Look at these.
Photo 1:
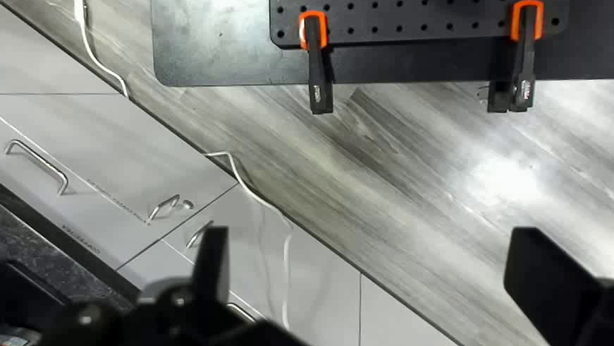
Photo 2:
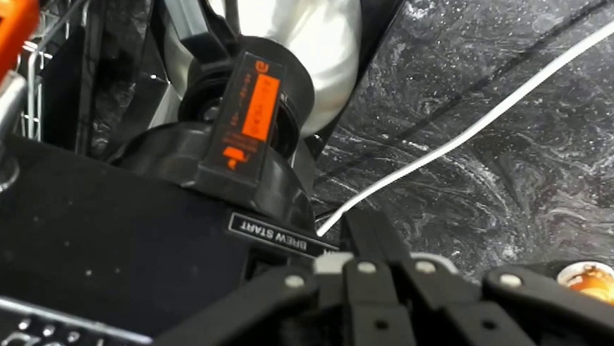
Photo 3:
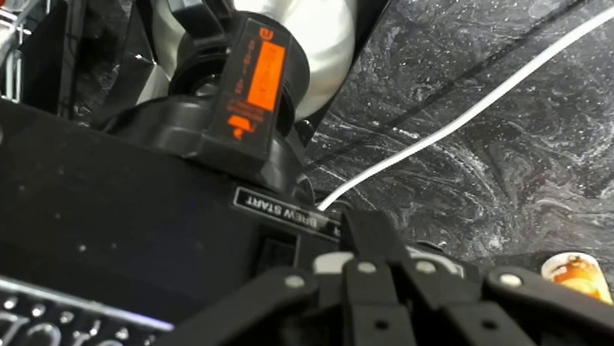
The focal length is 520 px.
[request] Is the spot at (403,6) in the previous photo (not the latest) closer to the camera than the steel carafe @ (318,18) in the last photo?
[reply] no
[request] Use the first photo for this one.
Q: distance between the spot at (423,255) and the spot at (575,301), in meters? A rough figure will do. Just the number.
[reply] 1.5
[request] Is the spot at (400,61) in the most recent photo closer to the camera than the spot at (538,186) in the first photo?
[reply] yes
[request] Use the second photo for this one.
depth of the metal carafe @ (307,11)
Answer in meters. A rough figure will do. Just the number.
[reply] 0.4
